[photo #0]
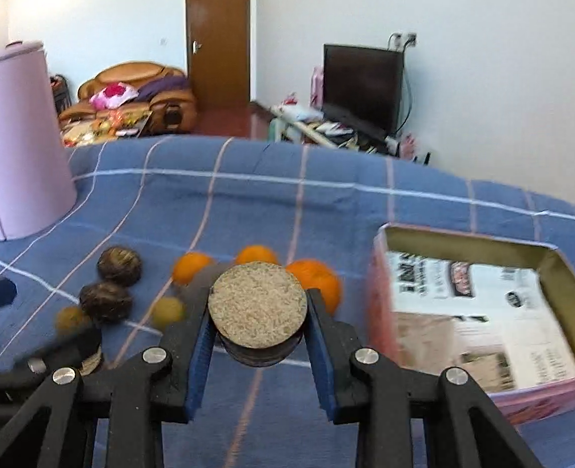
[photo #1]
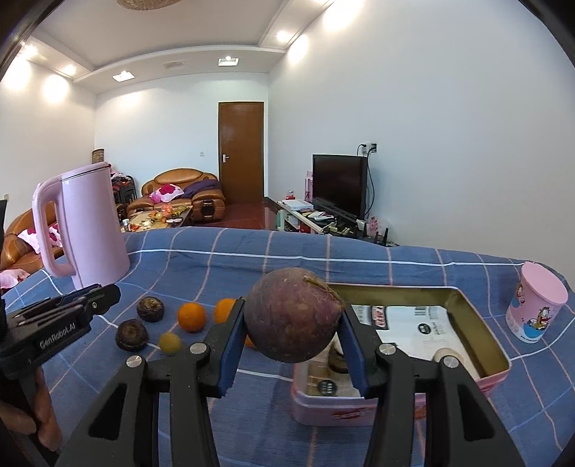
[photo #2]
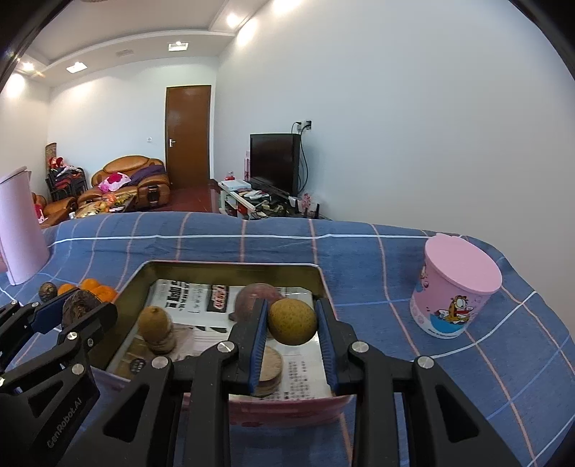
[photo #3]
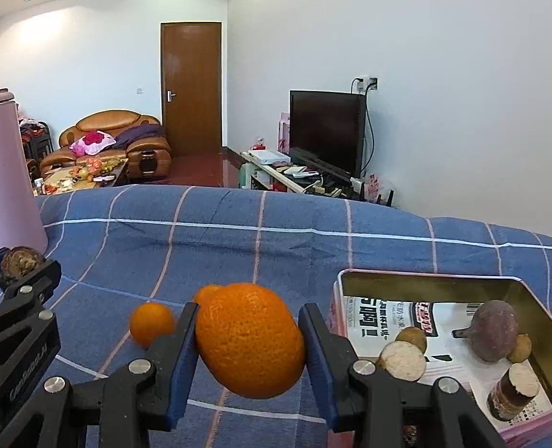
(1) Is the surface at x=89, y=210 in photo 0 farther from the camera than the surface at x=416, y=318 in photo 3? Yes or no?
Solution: yes
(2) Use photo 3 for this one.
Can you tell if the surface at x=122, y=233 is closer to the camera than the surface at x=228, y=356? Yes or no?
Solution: no
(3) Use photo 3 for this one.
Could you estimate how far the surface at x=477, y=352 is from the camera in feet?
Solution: 0.6 feet
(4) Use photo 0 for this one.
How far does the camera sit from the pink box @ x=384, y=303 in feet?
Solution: 0.6 feet
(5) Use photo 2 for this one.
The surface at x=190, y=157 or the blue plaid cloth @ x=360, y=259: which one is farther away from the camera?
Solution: the surface at x=190, y=157
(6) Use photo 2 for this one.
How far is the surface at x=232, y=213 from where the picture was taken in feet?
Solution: 7.0 feet
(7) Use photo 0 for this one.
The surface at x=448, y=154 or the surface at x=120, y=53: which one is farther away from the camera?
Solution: the surface at x=120, y=53
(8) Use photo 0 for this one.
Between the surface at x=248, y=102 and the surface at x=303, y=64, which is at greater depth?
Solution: the surface at x=248, y=102
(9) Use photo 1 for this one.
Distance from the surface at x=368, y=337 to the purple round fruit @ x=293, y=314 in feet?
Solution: 0.1 feet
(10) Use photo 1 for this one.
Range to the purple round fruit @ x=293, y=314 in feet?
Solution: 0.3 feet
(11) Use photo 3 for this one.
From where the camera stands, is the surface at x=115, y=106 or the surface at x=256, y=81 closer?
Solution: the surface at x=256, y=81
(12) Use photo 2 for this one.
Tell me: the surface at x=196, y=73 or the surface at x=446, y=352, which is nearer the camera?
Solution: the surface at x=446, y=352
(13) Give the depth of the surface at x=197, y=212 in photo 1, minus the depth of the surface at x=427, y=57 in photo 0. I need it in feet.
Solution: 6.0 feet
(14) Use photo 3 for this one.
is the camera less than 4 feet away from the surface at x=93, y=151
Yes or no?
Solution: no
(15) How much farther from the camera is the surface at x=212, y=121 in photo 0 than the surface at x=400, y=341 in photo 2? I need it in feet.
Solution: 10.9 feet
